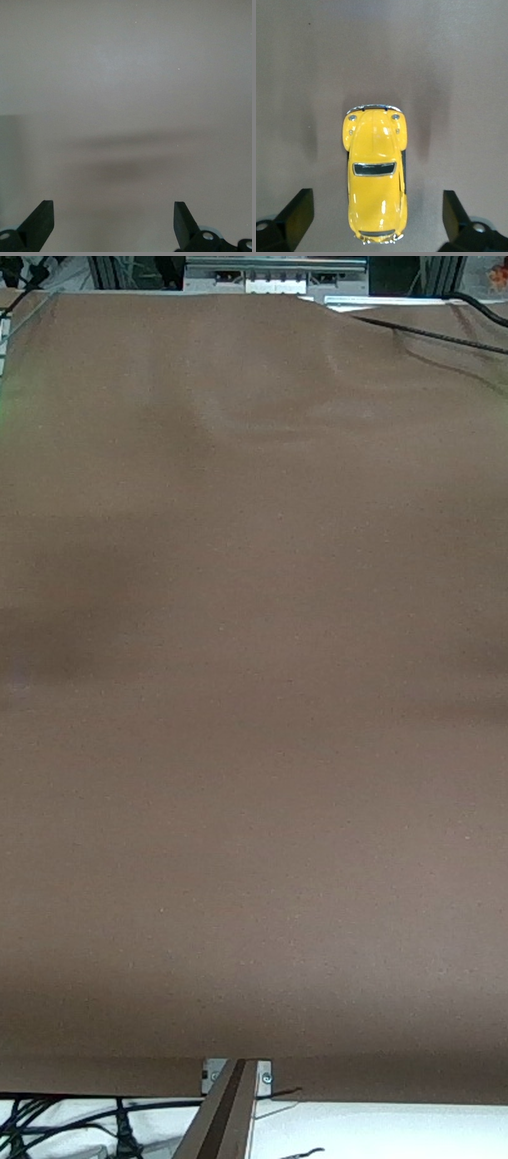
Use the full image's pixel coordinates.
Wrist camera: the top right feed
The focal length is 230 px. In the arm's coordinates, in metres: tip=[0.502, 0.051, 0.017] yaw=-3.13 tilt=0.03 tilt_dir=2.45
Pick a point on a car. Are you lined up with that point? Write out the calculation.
Car: pixel (375, 171)
Where the gripper would land: (380, 195)
Offset right in the image: about -0.003 m
Offset up in the image: about 0.022 m
Image right, in the arm's axes = (cos(yaw), sin(yaw)) = (cos(-3.13), sin(-3.13)) = (-1.000, -0.012)
Image up, in the arm's axes = (-sin(yaw), cos(yaw)) = (0.012, -1.000)
Move = offset right * image right + offset up * image up = -0.003 * (-1.000, -0.012) + 0.022 * (0.012, -1.000) = (0.003, -0.022) m
Target = tip + move = (0.502, 0.051) + (0.003, -0.022) = (0.505, 0.029) m
Length of the move = sqrt(0.003^2 + (-0.022)^2) = 0.022 m
Lined up (within 0.02 m)? 0.022 >= 0.02, so no
